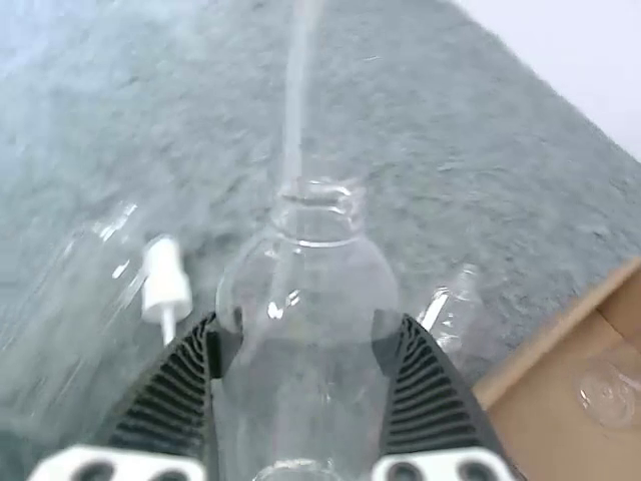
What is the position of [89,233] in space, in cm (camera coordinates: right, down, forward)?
(-13.1, -0.4, 24.7)

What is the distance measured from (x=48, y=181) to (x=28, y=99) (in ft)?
0.222

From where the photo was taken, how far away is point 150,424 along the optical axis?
8.5 centimetres

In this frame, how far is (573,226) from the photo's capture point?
13.42 inches

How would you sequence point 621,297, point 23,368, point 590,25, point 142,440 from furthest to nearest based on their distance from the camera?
point 590,25 → point 621,297 → point 23,368 → point 142,440

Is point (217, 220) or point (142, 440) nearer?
point (142, 440)

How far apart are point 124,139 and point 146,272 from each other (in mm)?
95

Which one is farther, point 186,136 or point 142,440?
point 186,136

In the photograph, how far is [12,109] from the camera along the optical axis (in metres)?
0.277

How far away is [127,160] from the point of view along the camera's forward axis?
0.908 ft

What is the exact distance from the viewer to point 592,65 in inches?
15.63

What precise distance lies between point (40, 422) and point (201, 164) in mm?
163

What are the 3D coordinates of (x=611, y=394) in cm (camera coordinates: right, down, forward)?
(16.7, 9.1, 26.9)

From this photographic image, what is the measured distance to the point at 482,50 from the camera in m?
0.435

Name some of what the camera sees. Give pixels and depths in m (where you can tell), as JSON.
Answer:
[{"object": "pale blurred tube", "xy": [297, 94], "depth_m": 0.344}, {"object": "clear bottle", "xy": [301, 290]}]

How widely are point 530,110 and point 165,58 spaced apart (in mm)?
308

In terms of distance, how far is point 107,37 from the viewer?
32.7 cm

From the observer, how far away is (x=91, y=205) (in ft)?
0.840
